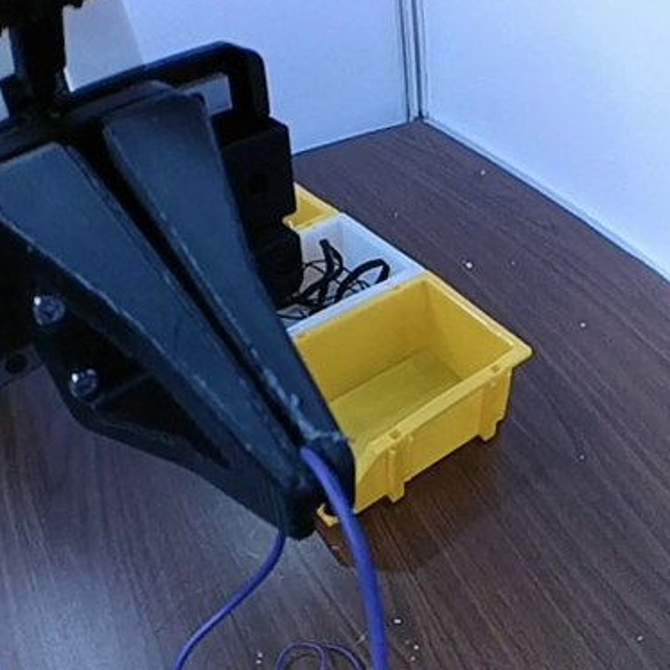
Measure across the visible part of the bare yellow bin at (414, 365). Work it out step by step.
Physical size ≈ 13.0 cm
Opposite edges: (377, 295), (453, 450)
Apparent size = √((453 - 377)² + (450 - 295)²) = 173 px
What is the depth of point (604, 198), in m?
0.629
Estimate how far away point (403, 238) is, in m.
0.655
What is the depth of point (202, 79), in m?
0.131
